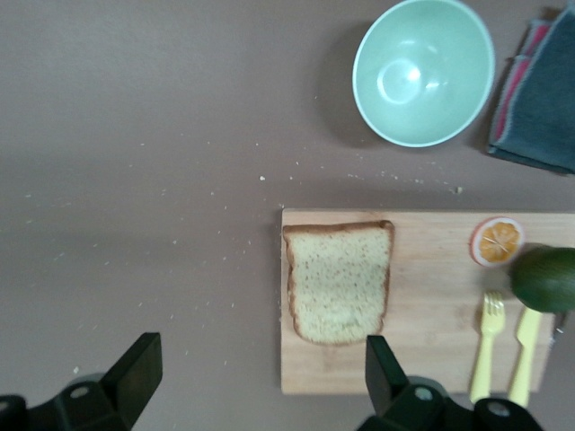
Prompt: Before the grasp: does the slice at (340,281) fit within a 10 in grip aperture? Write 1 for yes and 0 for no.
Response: 1

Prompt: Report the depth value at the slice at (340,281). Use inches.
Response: The slice at (340,281) sits about 14.6 in away.

